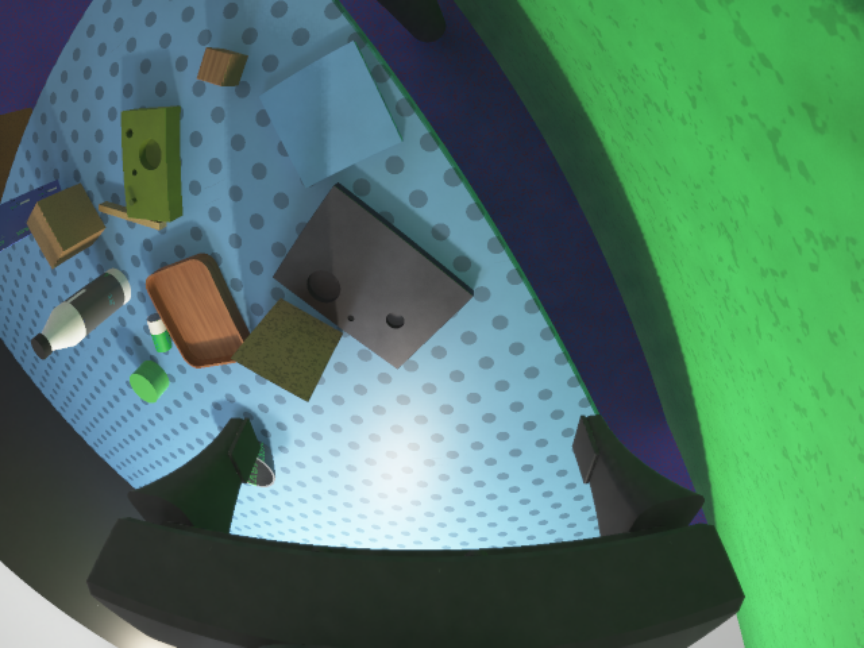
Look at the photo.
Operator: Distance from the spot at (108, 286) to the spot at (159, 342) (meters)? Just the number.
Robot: 0.106
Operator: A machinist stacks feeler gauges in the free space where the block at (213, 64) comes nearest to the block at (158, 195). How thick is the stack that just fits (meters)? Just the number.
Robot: 0.053
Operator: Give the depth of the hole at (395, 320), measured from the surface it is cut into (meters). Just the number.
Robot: 0.006
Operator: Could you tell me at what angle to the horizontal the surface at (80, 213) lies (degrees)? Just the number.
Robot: 90
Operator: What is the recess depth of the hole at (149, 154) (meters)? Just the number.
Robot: 0.011
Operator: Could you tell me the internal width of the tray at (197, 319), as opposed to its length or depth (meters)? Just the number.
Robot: 0.112
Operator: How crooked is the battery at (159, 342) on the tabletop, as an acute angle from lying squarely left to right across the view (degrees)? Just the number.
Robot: 86
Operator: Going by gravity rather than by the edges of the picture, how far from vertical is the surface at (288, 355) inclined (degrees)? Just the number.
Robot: 0
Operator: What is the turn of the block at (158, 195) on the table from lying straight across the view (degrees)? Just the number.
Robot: 81
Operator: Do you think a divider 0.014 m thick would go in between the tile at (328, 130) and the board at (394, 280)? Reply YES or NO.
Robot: NO
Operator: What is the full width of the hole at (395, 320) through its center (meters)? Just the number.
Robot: 0.020
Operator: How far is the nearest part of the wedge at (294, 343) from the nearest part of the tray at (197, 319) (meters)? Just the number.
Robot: 0.009
